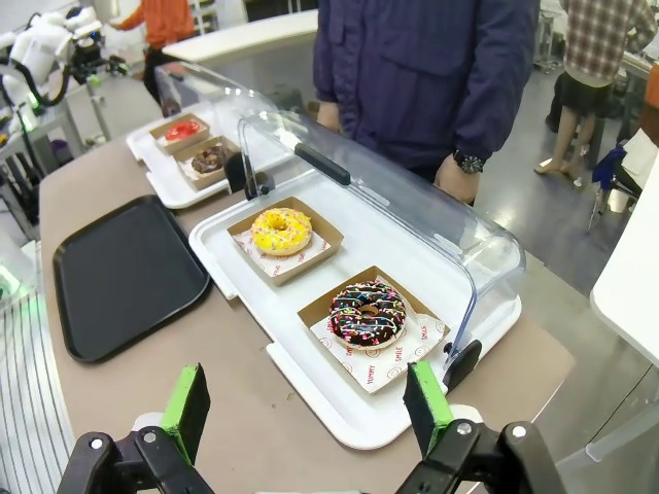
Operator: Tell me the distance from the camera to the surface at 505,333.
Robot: 449 millimetres
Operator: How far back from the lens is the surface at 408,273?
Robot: 533 millimetres
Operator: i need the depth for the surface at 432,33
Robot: 573 millimetres
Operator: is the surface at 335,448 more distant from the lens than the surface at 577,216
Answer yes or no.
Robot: No
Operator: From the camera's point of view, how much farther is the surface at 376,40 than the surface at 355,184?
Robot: 269 millimetres
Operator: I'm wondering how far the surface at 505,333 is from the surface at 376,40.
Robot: 581 millimetres
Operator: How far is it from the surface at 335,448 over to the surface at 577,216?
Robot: 2167 millimetres
